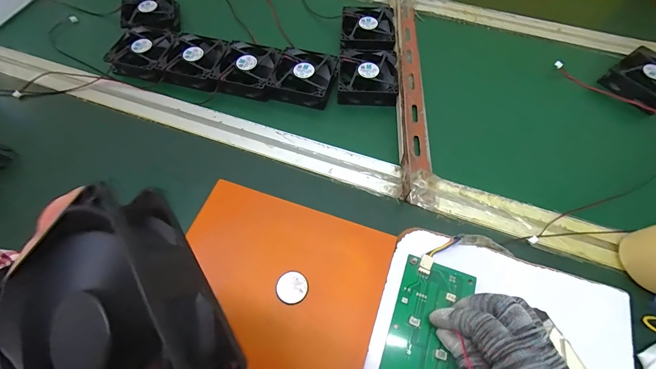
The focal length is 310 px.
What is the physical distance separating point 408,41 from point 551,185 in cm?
30.9

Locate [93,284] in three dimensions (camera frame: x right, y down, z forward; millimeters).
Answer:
(-83, 35, 111)

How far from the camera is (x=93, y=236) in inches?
4.35

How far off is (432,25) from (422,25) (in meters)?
0.02

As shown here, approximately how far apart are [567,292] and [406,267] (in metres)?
0.15

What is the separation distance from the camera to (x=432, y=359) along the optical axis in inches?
10.33

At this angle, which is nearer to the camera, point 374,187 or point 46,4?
point 374,187

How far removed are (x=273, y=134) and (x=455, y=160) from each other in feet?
0.98

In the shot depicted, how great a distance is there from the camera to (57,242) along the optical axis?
11.5 cm

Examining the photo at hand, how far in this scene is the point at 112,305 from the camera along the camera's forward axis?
10.5 centimetres

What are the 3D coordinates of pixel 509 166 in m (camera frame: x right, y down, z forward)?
(0.288, -0.029, 0.494)

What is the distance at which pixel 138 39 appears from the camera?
457 millimetres

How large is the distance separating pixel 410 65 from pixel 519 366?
15.12 inches

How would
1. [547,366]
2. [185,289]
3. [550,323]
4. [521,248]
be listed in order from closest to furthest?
[185,289], [547,366], [550,323], [521,248]

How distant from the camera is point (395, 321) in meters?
0.28

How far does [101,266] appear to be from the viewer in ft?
0.36

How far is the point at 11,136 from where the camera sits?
518mm

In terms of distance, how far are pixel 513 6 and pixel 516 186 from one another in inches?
14.57

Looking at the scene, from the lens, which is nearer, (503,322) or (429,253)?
(503,322)

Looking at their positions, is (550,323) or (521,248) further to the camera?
(521,248)

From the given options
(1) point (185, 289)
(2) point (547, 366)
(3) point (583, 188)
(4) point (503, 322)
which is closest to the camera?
(1) point (185, 289)

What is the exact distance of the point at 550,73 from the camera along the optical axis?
455 millimetres

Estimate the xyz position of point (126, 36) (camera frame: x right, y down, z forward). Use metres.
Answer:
(-0.303, -0.223, 0.468)
